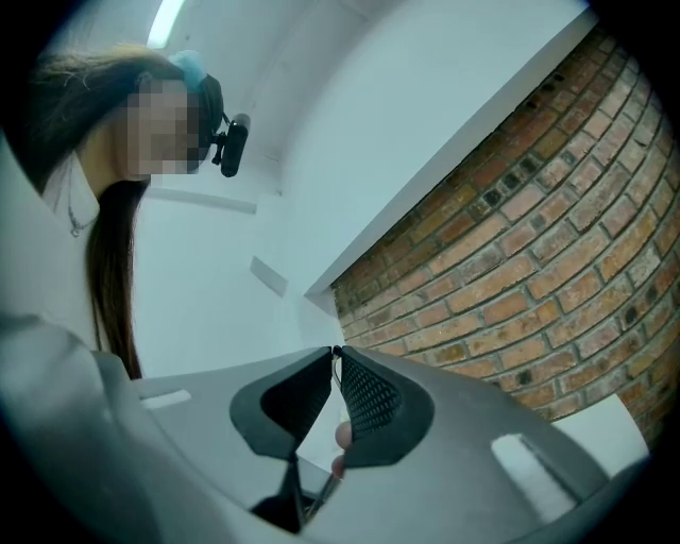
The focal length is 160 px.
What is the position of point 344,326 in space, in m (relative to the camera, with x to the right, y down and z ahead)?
(0.018, 0.262, 0.721)

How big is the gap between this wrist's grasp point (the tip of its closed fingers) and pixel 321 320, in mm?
654

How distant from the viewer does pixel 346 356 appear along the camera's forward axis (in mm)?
93

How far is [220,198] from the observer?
0.809 metres

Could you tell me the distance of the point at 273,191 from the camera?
3.483 ft

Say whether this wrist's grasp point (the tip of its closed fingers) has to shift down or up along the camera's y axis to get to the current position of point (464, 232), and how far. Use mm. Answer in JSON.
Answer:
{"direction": "up", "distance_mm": 154}

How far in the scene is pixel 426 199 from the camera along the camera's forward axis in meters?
0.448

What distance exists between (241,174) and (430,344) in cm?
149.4

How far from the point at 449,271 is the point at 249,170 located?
1.458 m

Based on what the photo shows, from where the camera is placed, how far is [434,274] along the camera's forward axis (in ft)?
1.378

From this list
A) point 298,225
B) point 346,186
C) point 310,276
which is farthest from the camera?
point 298,225

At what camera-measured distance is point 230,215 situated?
81.3 centimetres

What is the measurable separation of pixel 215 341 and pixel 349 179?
0.795 m

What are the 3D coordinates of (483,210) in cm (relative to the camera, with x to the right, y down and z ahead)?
(36.7, -15.2, 31.7)

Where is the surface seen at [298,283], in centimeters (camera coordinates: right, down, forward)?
(-20.8, 6.2, 76.1)

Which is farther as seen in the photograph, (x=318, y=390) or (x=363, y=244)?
(x=363, y=244)

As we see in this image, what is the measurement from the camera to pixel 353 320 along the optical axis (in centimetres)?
67.6

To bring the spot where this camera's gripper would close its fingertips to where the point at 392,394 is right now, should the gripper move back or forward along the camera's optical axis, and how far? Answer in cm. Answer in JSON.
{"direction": "back", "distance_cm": 4.8}

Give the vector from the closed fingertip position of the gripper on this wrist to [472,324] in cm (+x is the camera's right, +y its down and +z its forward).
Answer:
(33.2, 8.2, 21.5)

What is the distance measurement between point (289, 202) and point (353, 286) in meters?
0.672

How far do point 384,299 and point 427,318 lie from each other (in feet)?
0.557

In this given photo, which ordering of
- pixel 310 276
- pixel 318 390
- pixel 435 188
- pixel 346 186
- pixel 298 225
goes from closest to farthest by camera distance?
pixel 318 390 < pixel 435 188 < pixel 346 186 < pixel 310 276 < pixel 298 225

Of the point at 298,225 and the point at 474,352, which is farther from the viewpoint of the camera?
the point at 298,225

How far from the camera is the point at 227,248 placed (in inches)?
28.38

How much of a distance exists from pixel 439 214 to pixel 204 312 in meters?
0.932

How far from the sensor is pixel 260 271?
74.4cm
